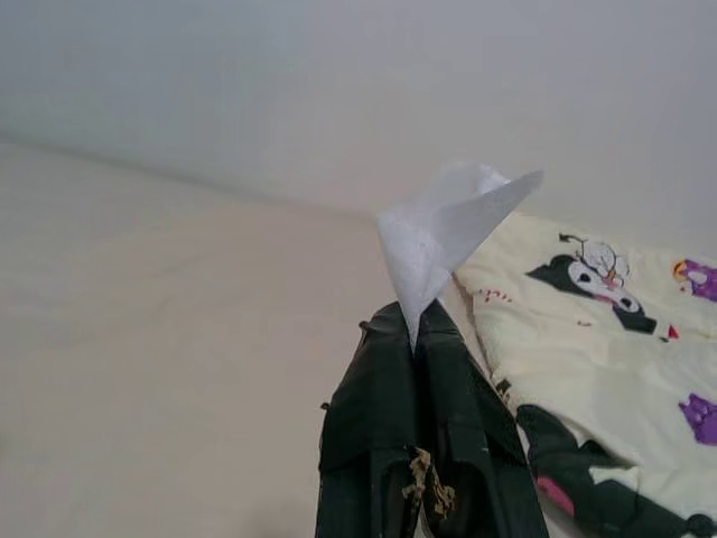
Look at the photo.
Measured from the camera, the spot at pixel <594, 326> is 56.8 cm away.
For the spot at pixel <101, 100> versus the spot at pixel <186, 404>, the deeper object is the spot at pixel <101, 100>.
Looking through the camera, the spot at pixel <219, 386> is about 45.7 cm away.
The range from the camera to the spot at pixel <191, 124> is 81.8 cm.
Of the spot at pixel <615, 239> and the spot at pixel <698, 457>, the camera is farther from the spot at pixel <615, 239>.
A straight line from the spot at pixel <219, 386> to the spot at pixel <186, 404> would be 3.6 cm long.
